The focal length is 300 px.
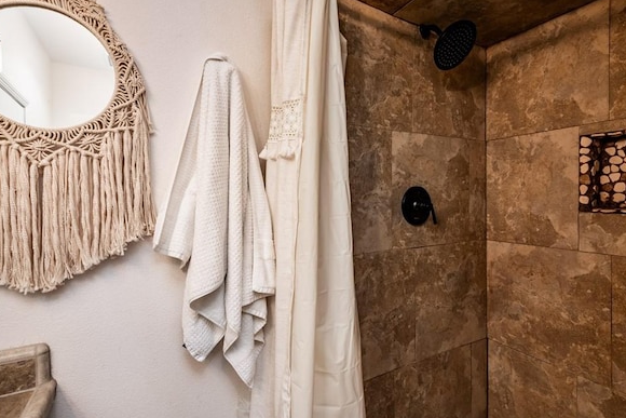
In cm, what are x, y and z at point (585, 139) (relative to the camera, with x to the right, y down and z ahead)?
(100, -25, 108)

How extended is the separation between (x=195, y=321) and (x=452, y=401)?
1.20 m

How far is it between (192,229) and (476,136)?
1.29m

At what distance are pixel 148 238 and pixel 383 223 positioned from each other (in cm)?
78

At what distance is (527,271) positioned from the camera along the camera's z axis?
4.12ft

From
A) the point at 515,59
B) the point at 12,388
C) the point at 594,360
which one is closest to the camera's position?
the point at 12,388

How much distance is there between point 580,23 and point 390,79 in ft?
2.39

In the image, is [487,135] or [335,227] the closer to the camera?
[335,227]

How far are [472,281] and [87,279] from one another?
1452 millimetres

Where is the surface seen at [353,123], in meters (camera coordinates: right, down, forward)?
(0.15, -0.30, 1.07)

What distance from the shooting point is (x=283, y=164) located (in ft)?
2.74

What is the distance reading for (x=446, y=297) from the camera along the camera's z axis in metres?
1.29

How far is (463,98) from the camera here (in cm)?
135

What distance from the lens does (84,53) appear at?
759 millimetres

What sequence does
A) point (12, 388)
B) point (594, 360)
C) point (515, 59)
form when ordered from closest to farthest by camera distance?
point (12, 388) < point (594, 360) < point (515, 59)

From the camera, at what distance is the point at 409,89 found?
3.93 ft

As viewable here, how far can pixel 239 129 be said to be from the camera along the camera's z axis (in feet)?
2.75

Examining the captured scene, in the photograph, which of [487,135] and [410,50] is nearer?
[410,50]

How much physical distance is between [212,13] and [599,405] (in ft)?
6.06

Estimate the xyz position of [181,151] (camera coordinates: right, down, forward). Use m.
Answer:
(-0.35, -0.15, 0.83)

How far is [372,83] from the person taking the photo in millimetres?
1116

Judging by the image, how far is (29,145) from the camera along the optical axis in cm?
70

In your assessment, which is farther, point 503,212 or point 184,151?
point 503,212
